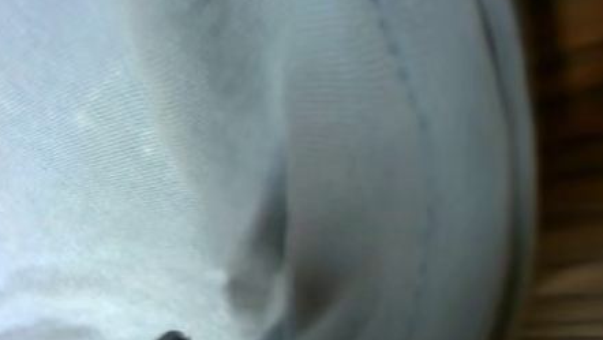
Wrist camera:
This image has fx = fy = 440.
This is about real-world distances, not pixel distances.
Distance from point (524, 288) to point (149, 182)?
Around 3.0 inches
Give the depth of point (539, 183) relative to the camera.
Around 2.4 inches
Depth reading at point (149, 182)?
Around 3.8 inches
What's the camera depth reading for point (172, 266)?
Around 4.3 inches
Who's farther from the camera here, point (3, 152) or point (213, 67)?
Point (3, 152)
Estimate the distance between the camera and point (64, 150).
Around 4.2 inches
